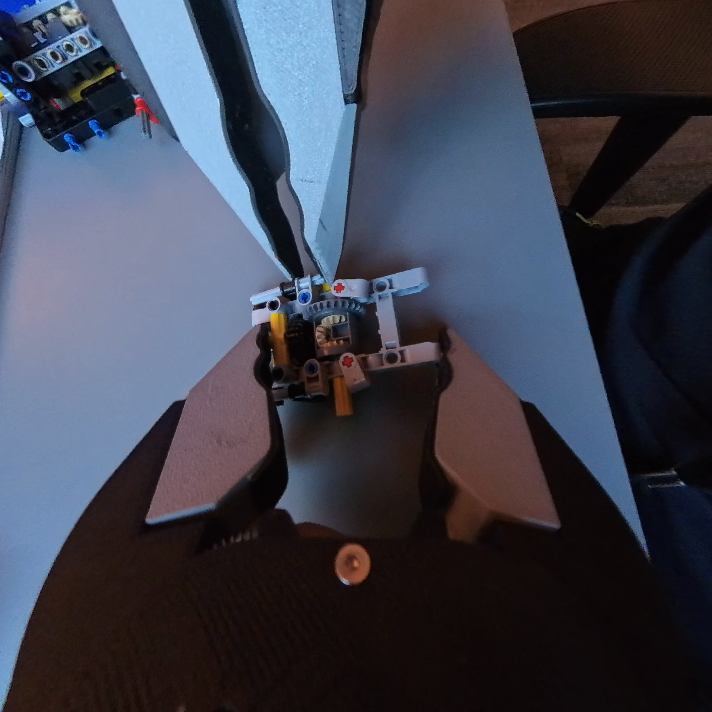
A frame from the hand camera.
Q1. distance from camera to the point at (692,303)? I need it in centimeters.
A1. Relative to the camera, the point at (692,303) sits at a depth of 15 cm.

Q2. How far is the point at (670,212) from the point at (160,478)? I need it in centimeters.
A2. A string stretched from the point at (670,212) to the point at (160,478) would measure 146 cm.

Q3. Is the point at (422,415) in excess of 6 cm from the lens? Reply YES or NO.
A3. YES

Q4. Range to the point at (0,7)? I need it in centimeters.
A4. Seen from the camera, the point at (0,7) lies at a depth of 19 cm.

